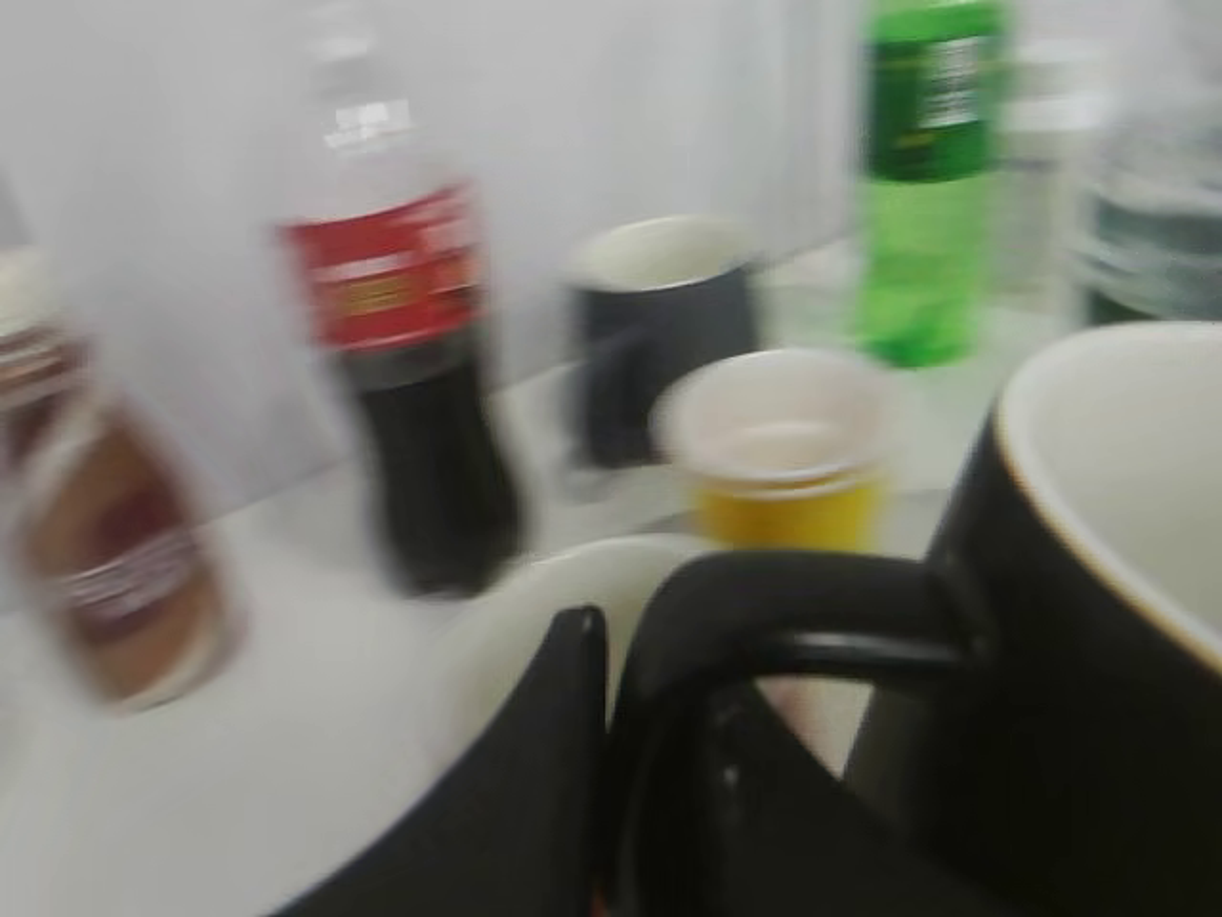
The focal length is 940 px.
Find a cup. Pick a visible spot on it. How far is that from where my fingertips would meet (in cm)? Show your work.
Where the fingertips would meet: at (632, 704), depth ≈ 12.0 cm
Cup: at (778, 434), depth ≈ 32.3 cm
Ahead = object depth - fingertip depth = 32.3 - 12.0 = 20.3 cm
Right of the fingertips ≈ 5.5 cm
Down from the fingertips ≈ -3.3 cm
Distance = √(ahead² + right² + down²) = √(20.3² + 5.5² + (-3.3)²) = 21.3 cm
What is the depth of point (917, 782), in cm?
9.0
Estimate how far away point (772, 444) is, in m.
0.321
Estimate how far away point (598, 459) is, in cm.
39.2
